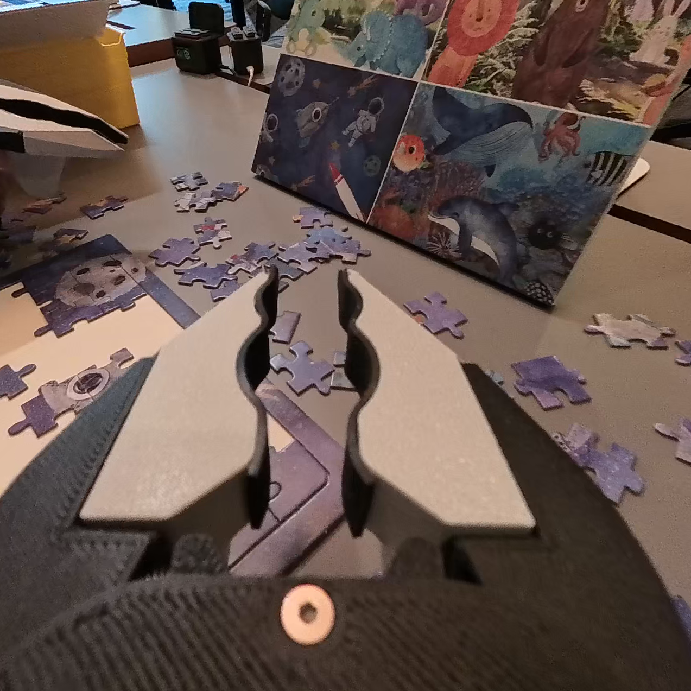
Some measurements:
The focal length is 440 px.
viewer distance to the point at column 304, row 308: 29.1cm
more distant of the point at column 181, row 252 / the point at column 508, row 389: The point at column 181, row 252
nearer the camera, the point at column 393, row 307 or the point at column 474, row 35: The point at column 393, row 307
dist the point at column 466, row 138 to the point at column 393, row 307: 24.2cm
the point at column 466, row 138 distance from lens: 30.1cm
the point at column 495, row 48 depth estimate: 28.0cm
